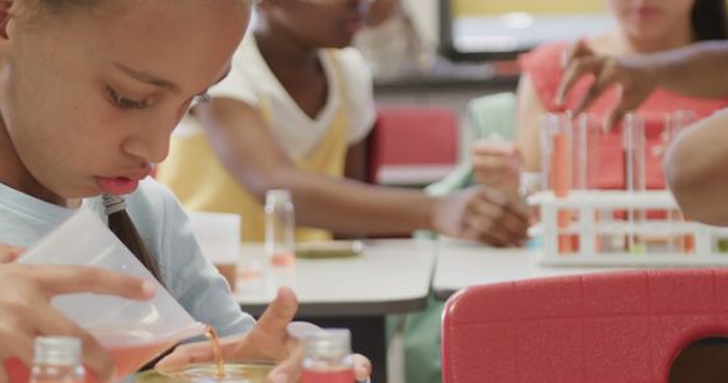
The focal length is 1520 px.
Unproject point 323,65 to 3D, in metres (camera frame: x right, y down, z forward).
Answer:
(-0.09, -0.27, 3.24)

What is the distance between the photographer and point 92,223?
39.6 inches

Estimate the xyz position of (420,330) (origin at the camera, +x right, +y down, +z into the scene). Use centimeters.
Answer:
(10, 24, 262)

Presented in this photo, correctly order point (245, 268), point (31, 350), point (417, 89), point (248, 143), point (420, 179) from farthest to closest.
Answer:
point (417, 89) → point (420, 179) → point (248, 143) → point (245, 268) → point (31, 350)

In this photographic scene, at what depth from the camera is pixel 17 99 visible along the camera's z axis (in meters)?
1.24

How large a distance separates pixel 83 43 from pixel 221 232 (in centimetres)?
93

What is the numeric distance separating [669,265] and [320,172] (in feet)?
3.07

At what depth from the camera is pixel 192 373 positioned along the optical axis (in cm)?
107

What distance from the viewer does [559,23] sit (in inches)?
194

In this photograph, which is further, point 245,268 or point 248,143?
point 248,143

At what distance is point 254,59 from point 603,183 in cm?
80

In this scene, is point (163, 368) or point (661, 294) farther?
point (661, 294)

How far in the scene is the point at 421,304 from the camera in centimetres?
206

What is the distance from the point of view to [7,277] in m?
0.89

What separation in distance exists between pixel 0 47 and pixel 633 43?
6.65 feet

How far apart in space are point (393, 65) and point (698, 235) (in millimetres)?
2448

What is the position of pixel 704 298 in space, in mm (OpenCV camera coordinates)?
(316, 100, 1422)

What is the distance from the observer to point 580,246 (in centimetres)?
233

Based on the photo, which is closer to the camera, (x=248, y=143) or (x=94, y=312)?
(x=94, y=312)

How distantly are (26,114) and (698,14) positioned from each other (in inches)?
84.5

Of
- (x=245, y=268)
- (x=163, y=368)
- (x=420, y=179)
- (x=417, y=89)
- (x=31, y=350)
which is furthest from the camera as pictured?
(x=417, y=89)

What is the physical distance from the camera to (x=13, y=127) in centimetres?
126

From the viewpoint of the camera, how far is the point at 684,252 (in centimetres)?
230
